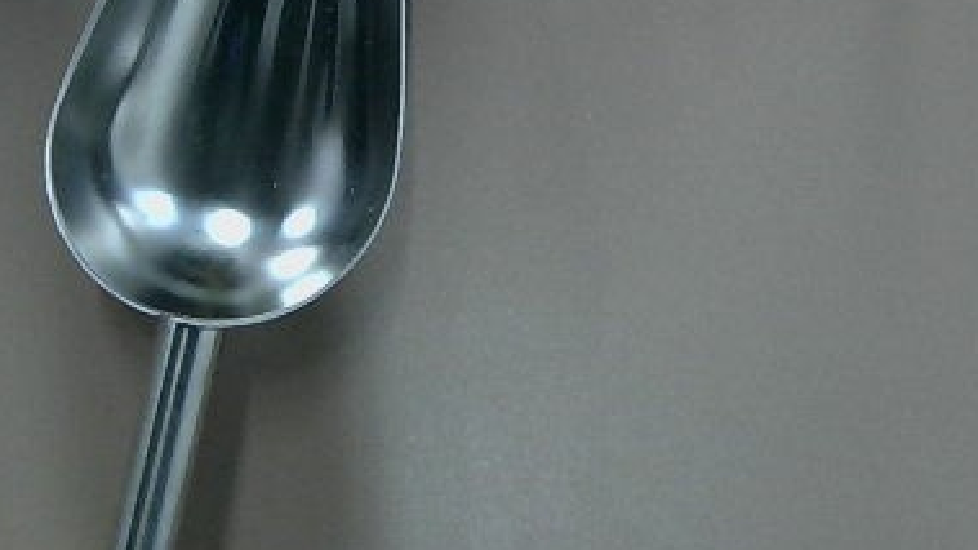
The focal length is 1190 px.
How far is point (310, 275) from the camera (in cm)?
33.6
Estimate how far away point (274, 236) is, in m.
0.336
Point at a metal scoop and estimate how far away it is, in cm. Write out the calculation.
Pixel: (230, 107)
Opposite edges: (47, 175), (313, 295)
Size in the image = √((313 − 47)² + (295 − 175)²) = 292 px
Actual size ≈ 8.1 cm
Depth = focal length × actual size / size in the image = 1190 × 8.1 / 292 = 33.0 cm
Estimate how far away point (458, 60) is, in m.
0.370
